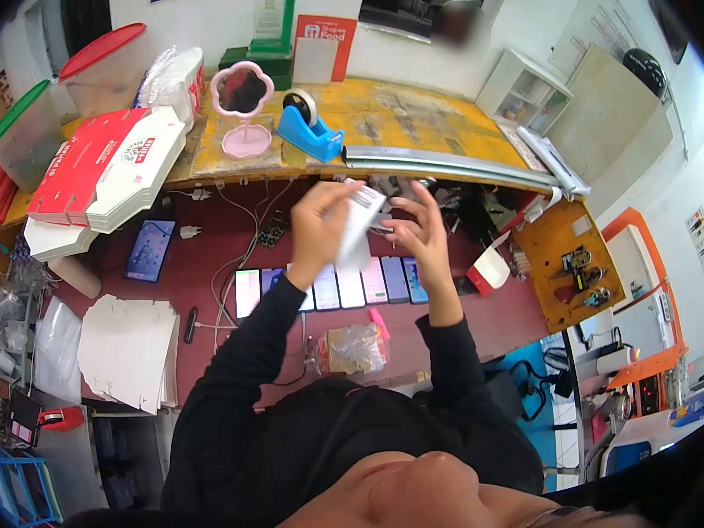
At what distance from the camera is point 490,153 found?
2.176 ft

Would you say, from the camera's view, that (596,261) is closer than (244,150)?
No

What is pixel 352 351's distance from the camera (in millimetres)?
541

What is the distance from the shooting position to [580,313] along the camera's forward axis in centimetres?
79.5

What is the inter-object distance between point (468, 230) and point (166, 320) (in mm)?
1080

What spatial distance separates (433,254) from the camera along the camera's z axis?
14.28 inches

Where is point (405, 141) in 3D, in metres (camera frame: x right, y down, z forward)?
(0.125, -0.282, 0.571)

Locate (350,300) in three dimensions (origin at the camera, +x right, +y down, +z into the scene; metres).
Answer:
(-0.005, 0.112, 0.829)

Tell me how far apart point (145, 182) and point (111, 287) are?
2.083 ft

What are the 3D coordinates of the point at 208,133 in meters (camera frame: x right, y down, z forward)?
(-0.309, -0.288, 0.480)

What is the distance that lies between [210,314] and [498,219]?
1142 mm

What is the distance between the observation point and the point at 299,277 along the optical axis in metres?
0.338

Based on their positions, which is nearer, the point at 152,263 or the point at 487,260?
the point at 152,263

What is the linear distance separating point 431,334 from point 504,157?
592 mm

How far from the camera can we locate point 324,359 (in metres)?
0.677

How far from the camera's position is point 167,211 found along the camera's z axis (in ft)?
2.685

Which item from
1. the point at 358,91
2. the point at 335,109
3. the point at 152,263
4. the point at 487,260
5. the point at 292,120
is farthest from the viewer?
the point at 487,260

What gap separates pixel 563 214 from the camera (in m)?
0.843

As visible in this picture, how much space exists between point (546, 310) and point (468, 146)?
0.811 m

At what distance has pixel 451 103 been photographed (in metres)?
0.745

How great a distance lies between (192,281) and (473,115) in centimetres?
106.5

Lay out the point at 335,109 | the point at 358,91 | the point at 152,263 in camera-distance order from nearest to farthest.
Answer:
the point at 335,109, the point at 358,91, the point at 152,263
